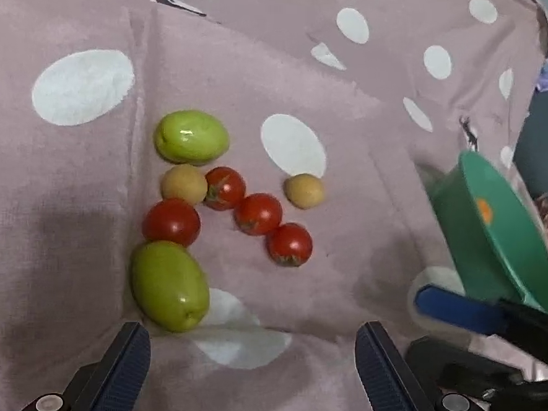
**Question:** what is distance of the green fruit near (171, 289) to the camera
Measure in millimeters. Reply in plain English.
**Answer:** In camera coordinates, the green fruit near (171, 289) has a depth of 164 mm.

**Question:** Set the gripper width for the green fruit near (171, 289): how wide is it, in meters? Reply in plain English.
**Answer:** The real-world width of the green fruit near (171, 289) is close to 0.034 m.

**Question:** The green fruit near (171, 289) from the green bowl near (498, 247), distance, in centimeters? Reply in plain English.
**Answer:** Between the green fruit near (171, 289) and the green bowl near (498, 247), the distance is 26.3 cm.

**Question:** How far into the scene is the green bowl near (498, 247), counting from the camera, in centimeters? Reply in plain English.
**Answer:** Relative to the camera, the green bowl near (498, 247) sits at a depth of 27.2 cm.

